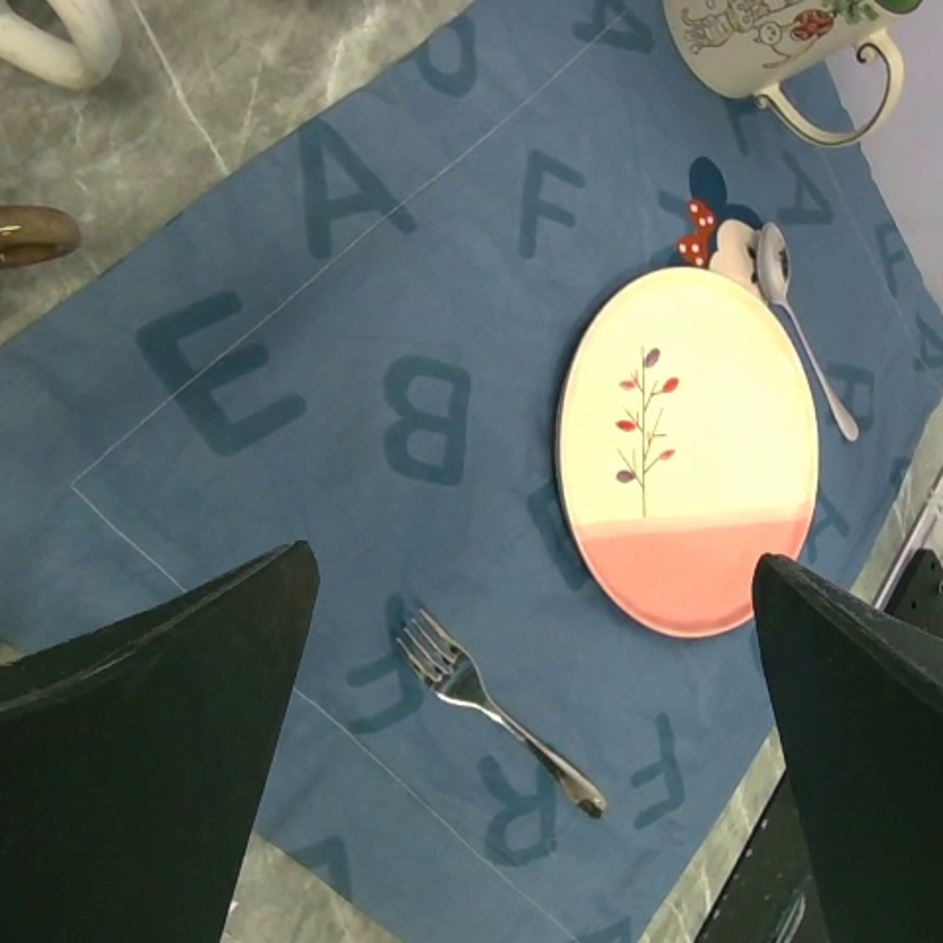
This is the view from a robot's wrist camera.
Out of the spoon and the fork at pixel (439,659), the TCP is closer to the fork.
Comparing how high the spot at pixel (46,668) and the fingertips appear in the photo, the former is lower.
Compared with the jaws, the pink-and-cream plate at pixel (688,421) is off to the right.
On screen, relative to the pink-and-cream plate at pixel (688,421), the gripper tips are lower.
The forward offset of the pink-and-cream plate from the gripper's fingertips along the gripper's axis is 22.5 centimetres.
